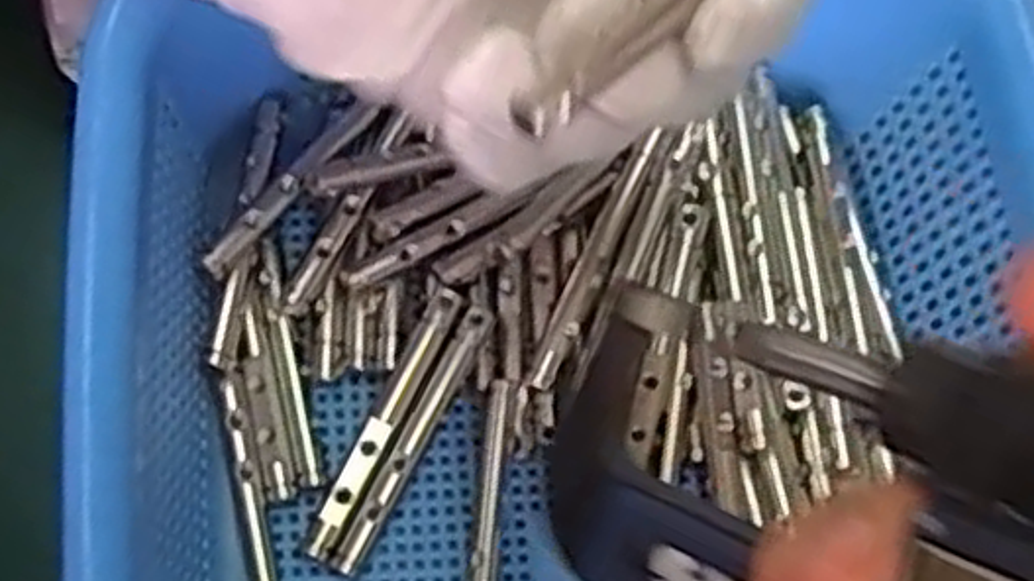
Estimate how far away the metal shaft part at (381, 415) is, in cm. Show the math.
Edges: (452, 292), (312, 560)
Real size ~ 7.3 cm
Apparent size = sqrt((452 - 312)**2 + (560 - 292)**2) = 302 px
Focal length ~ 1290 px
Depth = focal length * real size / apparent size = 1290 * 7.3 / 302 = 31.2 cm
